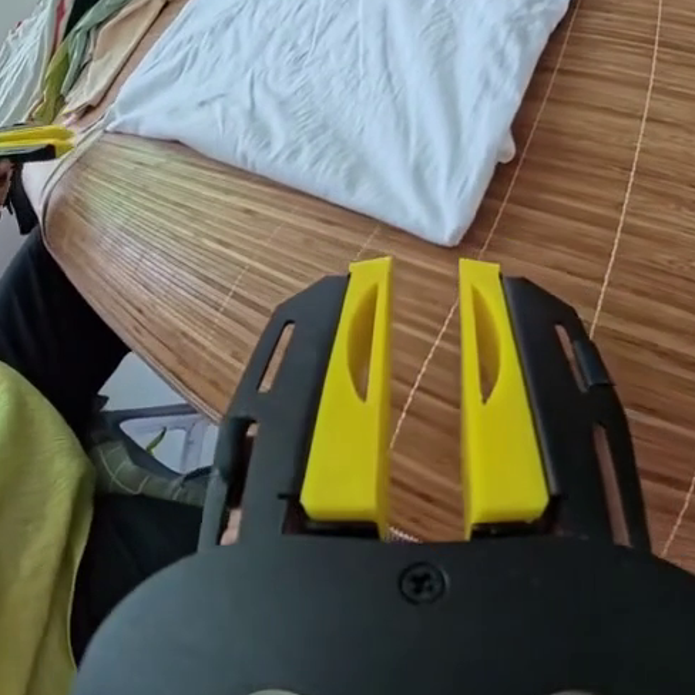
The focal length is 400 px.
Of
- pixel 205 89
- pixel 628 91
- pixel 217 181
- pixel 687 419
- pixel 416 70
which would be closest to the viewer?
pixel 687 419

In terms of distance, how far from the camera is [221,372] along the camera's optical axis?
25.6 cm

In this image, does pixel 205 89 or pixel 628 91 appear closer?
pixel 628 91

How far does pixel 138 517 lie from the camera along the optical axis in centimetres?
33.8

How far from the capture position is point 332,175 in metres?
0.245

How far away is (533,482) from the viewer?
0.063m

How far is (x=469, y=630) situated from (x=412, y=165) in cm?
22.7

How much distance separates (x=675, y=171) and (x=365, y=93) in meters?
0.229

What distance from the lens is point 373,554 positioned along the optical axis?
54mm

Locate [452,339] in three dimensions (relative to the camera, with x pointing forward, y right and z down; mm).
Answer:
(194, 52, -4)

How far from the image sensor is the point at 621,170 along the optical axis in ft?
0.582

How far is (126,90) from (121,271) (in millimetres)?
339

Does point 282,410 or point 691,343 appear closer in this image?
point 282,410

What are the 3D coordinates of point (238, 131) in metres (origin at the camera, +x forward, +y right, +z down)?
(0.318, -0.105, -0.186)

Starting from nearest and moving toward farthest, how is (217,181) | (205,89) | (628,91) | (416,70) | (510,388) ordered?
(510,388)
(628,91)
(416,70)
(217,181)
(205,89)

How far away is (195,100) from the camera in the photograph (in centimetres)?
37.2

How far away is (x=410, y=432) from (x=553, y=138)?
0.197m

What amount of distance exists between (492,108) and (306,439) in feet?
0.760

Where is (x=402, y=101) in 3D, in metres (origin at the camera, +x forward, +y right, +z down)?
(0.241, 0.033, -0.171)

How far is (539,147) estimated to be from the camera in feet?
0.673

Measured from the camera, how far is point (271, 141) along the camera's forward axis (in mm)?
290

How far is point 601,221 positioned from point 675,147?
7.6 cm

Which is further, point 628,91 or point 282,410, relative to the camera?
point 628,91
